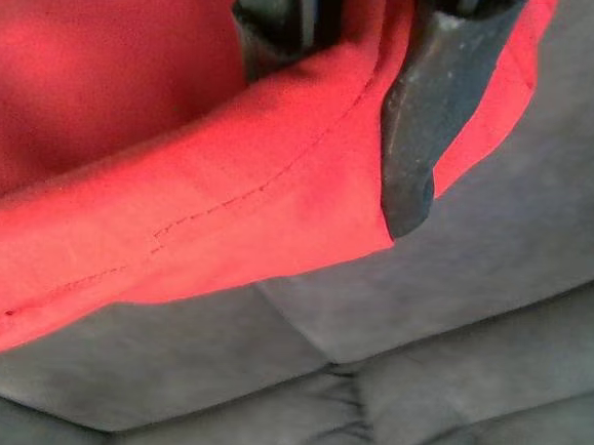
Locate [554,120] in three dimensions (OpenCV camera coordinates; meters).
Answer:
(0.227, -0.090, 0.348)

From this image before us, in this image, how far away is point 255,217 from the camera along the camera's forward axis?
65 millimetres

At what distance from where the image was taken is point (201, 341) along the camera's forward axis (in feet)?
1.799

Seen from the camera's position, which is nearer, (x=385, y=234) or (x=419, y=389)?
(x=385, y=234)

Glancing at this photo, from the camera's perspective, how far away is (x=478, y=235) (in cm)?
43.1

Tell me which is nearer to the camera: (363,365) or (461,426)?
(461,426)

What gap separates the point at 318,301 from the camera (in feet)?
1.663

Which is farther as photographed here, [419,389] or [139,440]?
[139,440]

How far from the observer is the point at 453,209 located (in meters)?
0.404

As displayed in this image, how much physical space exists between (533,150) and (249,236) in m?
0.380

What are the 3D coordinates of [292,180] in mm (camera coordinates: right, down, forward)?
(-1, -6, 61)

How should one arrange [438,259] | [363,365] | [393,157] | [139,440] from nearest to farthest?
[393,157] < [438,259] < [363,365] < [139,440]

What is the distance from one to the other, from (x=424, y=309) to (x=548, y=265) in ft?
0.525

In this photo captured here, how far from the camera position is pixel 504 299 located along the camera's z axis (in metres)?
0.526

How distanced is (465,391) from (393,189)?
22.47 inches

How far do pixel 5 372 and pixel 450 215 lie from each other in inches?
24.45

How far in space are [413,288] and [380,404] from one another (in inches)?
8.91

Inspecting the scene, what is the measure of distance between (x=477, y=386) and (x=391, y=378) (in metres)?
0.122

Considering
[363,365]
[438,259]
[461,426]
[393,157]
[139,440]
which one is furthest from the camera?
[139,440]

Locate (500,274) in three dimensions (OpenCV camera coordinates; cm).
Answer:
(24.8, 6.4, 48.3)

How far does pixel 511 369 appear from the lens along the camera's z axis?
1.706 feet

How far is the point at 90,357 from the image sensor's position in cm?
54.4

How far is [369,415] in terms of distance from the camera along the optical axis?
608 mm
